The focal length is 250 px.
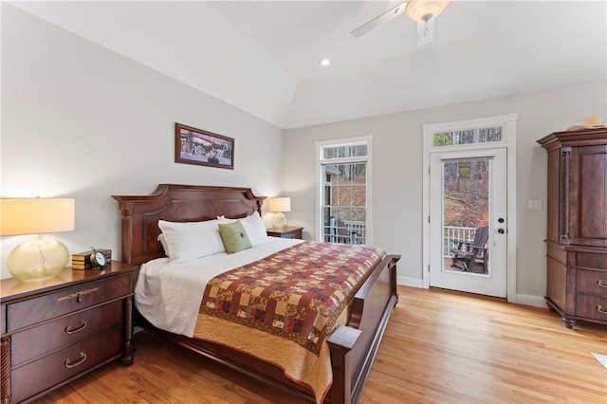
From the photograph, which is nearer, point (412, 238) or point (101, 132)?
point (101, 132)

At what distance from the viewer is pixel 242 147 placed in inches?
156

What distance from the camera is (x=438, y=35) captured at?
2.90 metres

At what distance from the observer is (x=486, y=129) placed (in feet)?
11.5

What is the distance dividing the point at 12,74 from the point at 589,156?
513cm

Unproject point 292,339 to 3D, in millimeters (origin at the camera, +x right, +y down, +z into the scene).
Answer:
(-64, 806, 1491)

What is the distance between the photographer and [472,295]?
11.6ft

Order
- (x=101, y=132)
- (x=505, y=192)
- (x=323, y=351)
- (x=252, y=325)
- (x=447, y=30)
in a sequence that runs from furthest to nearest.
1. (x=505, y=192)
2. (x=447, y=30)
3. (x=101, y=132)
4. (x=252, y=325)
5. (x=323, y=351)

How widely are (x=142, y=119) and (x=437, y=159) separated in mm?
3820

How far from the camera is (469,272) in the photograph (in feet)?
11.8

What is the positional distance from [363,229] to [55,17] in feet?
14.0

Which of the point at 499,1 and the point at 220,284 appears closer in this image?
the point at 220,284

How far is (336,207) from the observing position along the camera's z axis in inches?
183

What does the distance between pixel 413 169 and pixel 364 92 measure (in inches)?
54.9

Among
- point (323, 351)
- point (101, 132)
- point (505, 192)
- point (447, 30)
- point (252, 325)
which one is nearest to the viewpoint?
point (323, 351)

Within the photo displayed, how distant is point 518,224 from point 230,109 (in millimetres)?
4220

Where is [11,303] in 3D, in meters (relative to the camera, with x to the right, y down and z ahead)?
(-1.67, 0.58, 1.46)

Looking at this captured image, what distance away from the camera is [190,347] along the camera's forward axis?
6.59ft

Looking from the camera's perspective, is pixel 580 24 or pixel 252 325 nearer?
pixel 252 325

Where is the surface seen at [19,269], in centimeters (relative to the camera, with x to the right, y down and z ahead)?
(-188, 45, 168)

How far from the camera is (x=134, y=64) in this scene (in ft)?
8.29

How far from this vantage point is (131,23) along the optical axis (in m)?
2.29

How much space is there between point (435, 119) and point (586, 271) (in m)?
2.45
